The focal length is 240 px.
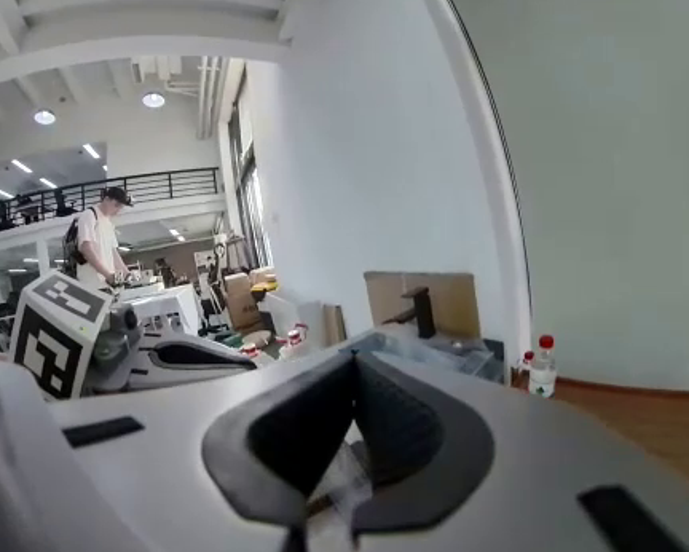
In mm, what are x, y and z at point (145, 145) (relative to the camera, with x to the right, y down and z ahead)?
(-5351, -3191, 4780)

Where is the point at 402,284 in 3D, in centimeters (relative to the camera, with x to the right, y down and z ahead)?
(25.0, 4.1, 103.0)

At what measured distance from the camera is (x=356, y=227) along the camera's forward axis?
124.1 centimetres

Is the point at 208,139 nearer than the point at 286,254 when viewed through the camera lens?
No

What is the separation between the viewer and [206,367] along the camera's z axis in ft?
0.619

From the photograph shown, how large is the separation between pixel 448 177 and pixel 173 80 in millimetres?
7040

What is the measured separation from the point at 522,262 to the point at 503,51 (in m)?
0.763

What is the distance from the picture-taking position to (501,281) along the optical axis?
25.44 inches

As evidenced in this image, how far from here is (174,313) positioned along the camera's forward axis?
57.12 inches

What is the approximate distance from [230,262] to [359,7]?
5.154 meters

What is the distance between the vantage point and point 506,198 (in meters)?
0.669

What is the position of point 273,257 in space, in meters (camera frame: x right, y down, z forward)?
(-0.842, -0.204, 2.810)

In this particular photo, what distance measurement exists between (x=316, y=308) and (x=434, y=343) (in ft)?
3.859

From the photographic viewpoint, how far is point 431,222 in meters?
0.821

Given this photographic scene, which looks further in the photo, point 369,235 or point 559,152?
point 369,235

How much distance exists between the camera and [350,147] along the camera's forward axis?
1103mm

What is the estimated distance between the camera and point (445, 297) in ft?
2.694

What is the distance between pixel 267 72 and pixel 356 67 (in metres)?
1.630

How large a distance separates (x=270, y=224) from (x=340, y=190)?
1.575 metres

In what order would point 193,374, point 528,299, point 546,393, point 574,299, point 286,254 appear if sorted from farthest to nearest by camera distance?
1. point 286,254
2. point 528,299
3. point 574,299
4. point 546,393
5. point 193,374

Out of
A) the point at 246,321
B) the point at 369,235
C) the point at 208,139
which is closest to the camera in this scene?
the point at 369,235

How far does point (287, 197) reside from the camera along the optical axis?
1977mm

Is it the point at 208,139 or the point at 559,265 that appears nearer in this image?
the point at 559,265
